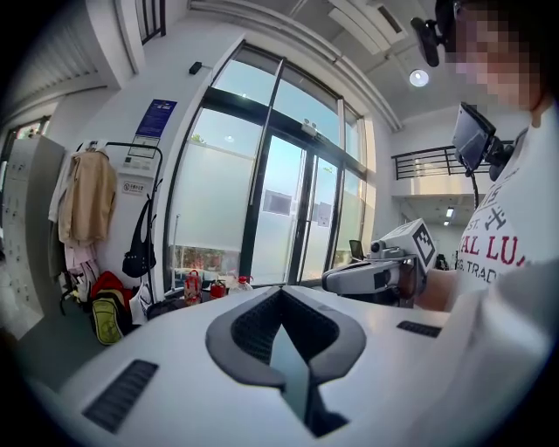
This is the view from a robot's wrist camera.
Straight-line distance, the surface at (188, 158) to the surface at (244, 197): 0.9 m.
distance from the surface at (305, 236) to the surface at (326, 156) is roughly 1.5 m
From the lens, the surface at (244, 197) is about 1.7 m away.
The camera is separated from the surface at (326, 156) by 2.2 m.
Straight-line distance, the surface at (355, 151) to the surface at (402, 204): 2.8 m.
The surface at (355, 151) has a depth from the camera of 2.7 m.
